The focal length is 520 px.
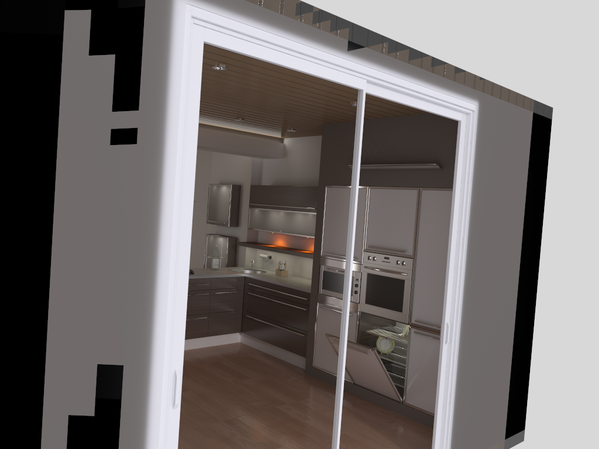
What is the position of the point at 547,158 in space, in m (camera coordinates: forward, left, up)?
(4.43, -2.12, 0.57)

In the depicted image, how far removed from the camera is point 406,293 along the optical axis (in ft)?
15.3

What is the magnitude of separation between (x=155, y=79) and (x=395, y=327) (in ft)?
13.3

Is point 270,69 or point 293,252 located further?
point 293,252

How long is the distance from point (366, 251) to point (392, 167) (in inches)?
34.3

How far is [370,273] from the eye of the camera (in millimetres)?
4982

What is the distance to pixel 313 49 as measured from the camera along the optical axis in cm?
260

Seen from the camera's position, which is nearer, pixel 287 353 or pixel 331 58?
pixel 331 58

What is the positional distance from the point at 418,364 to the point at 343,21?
305 cm

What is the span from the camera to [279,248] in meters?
6.60

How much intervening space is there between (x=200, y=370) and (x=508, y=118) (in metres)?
3.85

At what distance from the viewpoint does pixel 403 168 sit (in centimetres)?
466

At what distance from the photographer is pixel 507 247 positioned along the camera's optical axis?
408 centimetres

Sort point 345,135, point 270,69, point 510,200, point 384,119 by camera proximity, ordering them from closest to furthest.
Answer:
1. point 270,69
2. point 510,200
3. point 384,119
4. point 345,135

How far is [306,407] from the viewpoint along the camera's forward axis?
4690 mm

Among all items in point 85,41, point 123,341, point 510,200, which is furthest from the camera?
point 510,200

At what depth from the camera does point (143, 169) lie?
2045 mm

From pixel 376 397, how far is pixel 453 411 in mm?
1256

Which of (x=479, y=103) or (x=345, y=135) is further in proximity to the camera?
(x=345, y=135)

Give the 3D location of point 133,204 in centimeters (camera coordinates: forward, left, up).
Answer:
(203, 65, 8)

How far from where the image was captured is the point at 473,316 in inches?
150

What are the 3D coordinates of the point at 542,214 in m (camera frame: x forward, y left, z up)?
(4.45, -2.08, 0.09)

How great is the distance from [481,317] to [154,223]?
8.97ft
